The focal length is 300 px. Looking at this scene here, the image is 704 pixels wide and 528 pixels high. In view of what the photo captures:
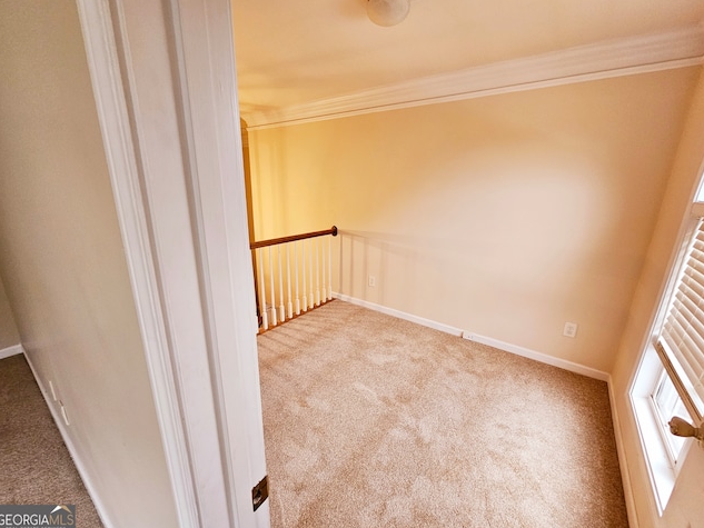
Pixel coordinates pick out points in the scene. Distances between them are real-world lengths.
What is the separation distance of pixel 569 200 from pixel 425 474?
201 centimetres

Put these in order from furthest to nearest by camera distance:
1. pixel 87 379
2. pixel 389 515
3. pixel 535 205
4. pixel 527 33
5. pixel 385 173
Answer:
pixel 385 173, pixel 535 205, pixel 527 33, pixel 389 515, pixel 87 379

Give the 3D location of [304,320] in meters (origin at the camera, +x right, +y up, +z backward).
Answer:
(-0.51, -0.61, -3.15)

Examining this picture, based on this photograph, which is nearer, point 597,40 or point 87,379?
point 87,379

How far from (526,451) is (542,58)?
245 cm

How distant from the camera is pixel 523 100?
2162mm

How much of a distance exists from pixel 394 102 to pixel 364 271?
1718 mm

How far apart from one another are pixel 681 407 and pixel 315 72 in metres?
2.96

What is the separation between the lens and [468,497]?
4.58 ft

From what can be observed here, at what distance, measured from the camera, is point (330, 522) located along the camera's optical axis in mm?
1278

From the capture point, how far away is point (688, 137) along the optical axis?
161 cm

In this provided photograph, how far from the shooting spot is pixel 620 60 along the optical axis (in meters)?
1.80

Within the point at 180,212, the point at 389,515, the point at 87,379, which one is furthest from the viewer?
the point at 389,515

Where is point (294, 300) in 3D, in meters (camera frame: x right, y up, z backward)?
(-0.71, -0.45, -3.62)

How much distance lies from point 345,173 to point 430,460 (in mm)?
2653

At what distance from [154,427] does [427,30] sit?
214cm

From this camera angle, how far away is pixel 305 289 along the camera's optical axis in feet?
11.0

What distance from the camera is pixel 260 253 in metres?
4.26

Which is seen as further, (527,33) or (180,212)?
(527,33)

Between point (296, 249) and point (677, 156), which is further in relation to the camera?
point (296, 249)

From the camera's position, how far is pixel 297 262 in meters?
3.20

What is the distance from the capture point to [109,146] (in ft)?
1.12

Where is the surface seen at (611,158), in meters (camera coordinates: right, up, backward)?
(1.70, 0.69, -1.94)
